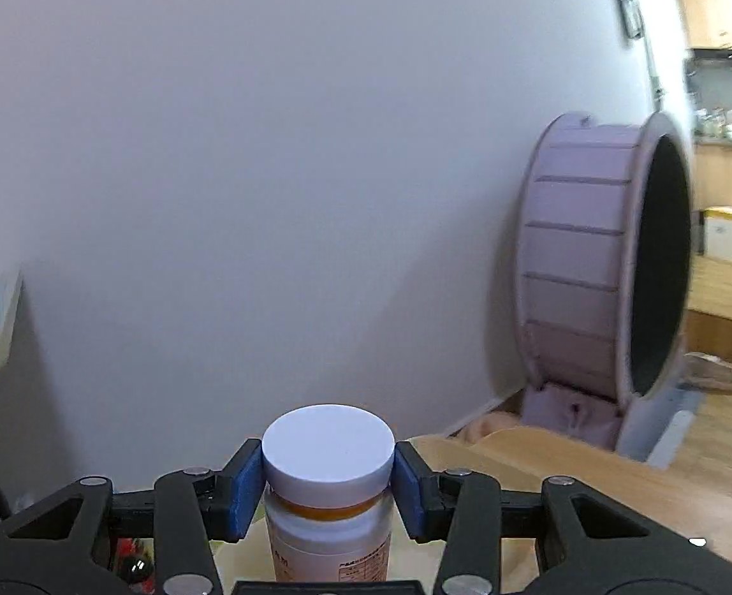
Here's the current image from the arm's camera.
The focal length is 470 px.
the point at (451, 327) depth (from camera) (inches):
44.7
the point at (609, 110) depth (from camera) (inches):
62.1
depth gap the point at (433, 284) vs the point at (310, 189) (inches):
9.4
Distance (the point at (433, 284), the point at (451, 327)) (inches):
5.2
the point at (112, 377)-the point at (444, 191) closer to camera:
point at (112, 377)
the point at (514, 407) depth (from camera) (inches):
53.2
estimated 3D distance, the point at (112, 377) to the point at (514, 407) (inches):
43.6
